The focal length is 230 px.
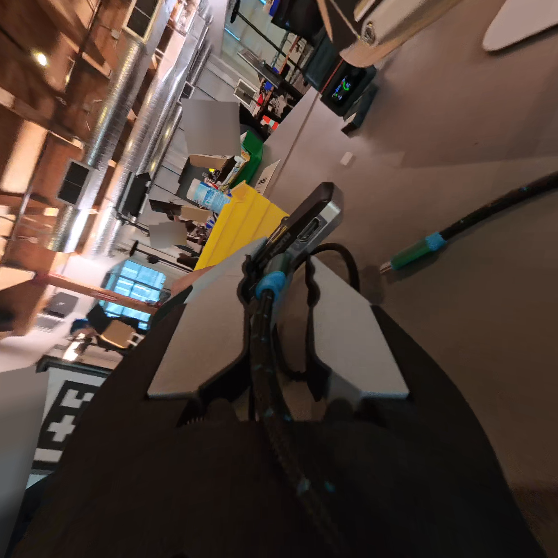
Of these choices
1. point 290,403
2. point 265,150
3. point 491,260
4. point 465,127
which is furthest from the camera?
point 265,150

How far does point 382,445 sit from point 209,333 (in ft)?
0.19

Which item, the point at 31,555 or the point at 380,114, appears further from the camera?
the point at 380,114

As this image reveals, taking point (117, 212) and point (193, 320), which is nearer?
point (193, 320)

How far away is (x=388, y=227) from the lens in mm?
200

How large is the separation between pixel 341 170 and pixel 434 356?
269 millimetres

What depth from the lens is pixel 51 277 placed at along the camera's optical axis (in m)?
4.40

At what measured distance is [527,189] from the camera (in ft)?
0.39

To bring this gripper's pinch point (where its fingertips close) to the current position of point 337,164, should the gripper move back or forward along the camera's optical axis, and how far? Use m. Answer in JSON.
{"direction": "forward", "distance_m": 0.189}

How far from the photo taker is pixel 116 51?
392.6cm

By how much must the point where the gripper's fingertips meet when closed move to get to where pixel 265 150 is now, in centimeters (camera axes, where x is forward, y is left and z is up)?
(94.3, 6.3, 58.8)

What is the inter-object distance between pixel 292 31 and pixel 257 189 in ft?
7.17

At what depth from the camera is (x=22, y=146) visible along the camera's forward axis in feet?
10.98

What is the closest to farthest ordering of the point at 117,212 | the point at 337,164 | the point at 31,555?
1. the point at 31,555
2. the point at 337,164
3. the point at 117,212

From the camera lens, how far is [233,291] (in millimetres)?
101

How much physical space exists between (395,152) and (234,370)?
10.10 inches

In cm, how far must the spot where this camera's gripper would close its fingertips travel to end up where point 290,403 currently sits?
14.7

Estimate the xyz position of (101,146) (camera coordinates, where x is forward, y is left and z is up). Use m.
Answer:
(3.743, 2.832, 2.126)

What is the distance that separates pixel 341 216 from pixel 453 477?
0.347ft

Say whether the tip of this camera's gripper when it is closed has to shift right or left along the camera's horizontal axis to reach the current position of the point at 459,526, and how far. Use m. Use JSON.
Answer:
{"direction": "right", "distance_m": 0.031}

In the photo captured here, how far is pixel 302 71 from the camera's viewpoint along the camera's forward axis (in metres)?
0.39

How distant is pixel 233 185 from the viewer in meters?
1.12

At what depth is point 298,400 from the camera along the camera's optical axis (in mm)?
212

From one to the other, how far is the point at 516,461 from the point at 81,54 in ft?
14.97

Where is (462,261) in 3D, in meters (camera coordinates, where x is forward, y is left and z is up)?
(0.136, -0.106, 0.010)

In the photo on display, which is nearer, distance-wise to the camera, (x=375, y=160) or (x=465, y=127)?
(x=465, y=127)

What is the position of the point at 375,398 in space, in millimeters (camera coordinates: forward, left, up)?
(62, -25, -32)
